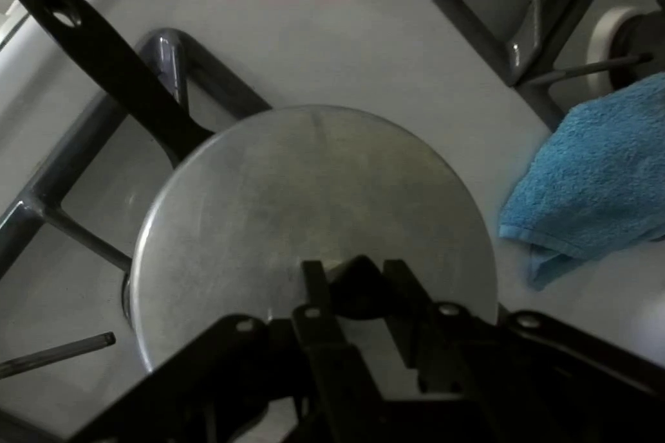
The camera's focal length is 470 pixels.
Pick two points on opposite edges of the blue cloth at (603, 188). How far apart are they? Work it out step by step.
Actual span ~ 12.8 cm
Edge pixels: (571, 109), (628, 247)
Span in pixels = sqrt((628 - 571)**2 + (247 - 109)**2) = 149 px
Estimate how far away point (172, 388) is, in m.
0.10
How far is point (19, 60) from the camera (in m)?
0.26
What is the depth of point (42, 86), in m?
0.26
